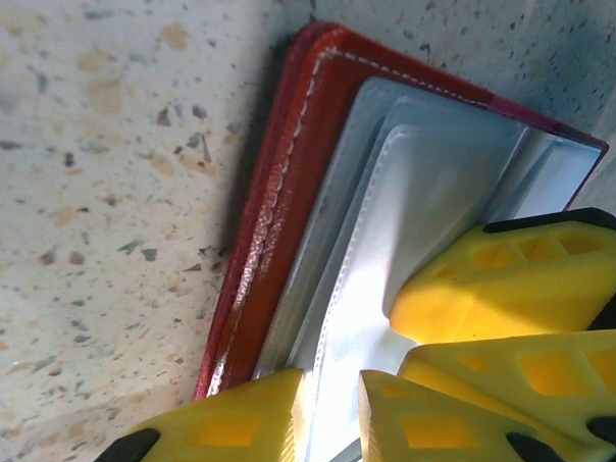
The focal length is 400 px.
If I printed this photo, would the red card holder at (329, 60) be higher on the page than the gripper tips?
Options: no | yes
yes
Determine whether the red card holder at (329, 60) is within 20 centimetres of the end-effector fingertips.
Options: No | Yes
Yes
